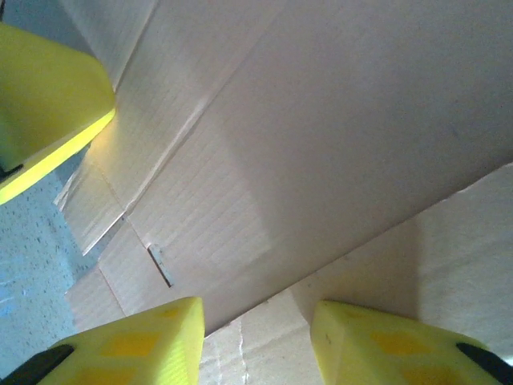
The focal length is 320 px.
lateral gap to the cardboard at 437,270 - Right 40 millimeters
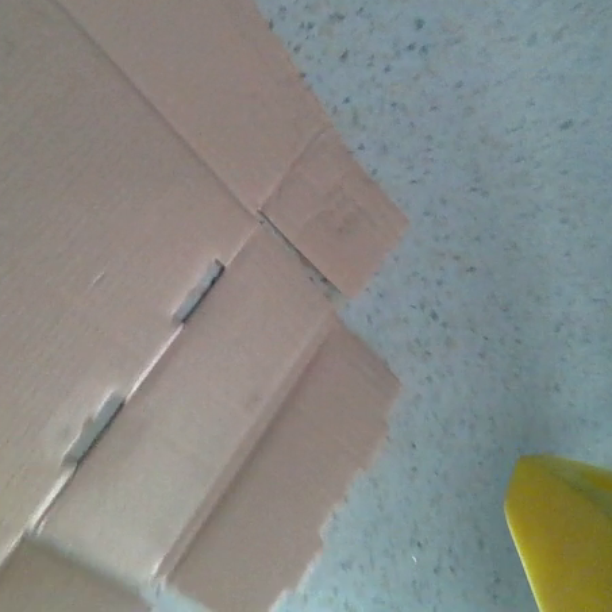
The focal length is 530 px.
lateral gap to the cardboard at 45,145 - Left 48 millimeters
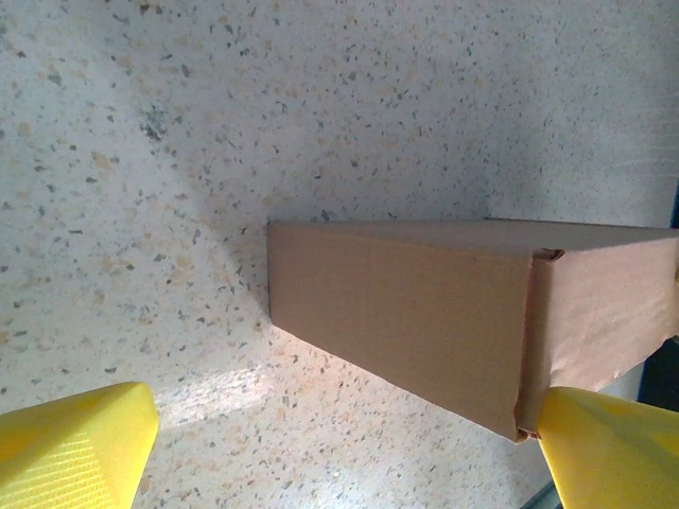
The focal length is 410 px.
lateral gap to the cardboard at 477,315 - Right 30 millimeters
